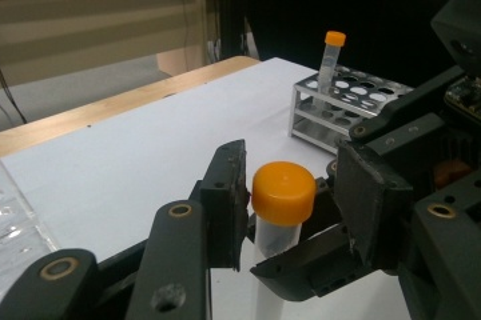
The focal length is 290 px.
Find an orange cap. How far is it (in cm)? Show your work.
Pixel: (283, 192)
Edge pixels: (276, 225), (289, 163)
Span in the image = √((289 − 276)² + (225 − 163)²) = 63 px
Actual span ≈ 2.2 cm
Depth = focal length × actual span / span in the image = 290 × 2.2 / 63 = 10.1 cm
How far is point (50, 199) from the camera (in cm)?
27.6
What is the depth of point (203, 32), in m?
1.715
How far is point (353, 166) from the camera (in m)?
0.084
